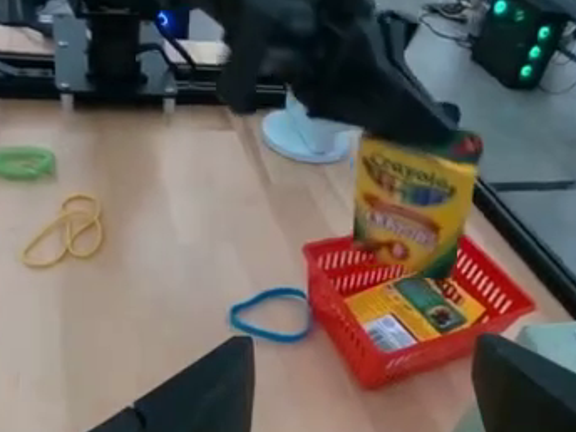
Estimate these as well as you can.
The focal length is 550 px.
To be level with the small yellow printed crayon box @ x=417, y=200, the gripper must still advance 215 millimetres.
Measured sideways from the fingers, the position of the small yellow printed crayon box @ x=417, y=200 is 45 millimetres right.
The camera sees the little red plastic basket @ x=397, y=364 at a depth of 379 millimetres.
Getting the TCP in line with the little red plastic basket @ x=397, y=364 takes 42 millimetres right and 140 millimetres down.
